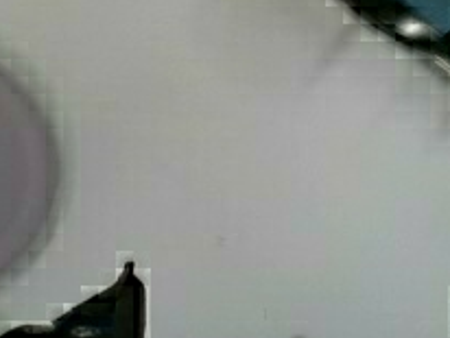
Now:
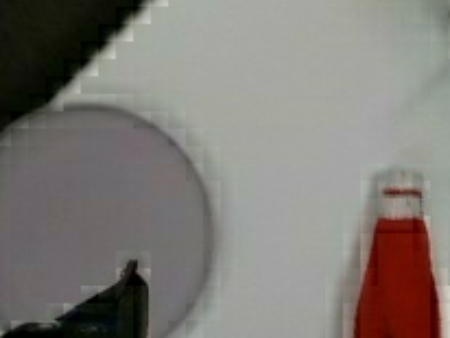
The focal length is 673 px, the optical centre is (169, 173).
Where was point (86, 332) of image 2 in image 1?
on the gripper
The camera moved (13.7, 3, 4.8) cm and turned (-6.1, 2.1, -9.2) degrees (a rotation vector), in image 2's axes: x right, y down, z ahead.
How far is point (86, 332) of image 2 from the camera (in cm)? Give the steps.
Same point in image 1: it moves with the camera, so can't triangulate
Depth ≈ 12.5 cm
